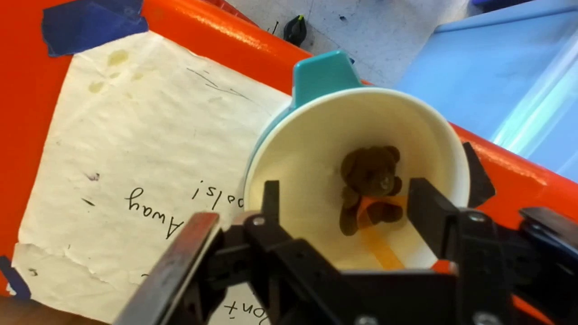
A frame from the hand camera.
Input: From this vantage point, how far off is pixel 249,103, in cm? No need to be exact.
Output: 21 centimeters
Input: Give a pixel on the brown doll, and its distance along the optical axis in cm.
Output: 370,174, 22 centimeters
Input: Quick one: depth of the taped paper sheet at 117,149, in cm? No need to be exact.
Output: 21 centimeters
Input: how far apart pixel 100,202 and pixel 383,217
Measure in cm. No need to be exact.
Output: 19 centimeters
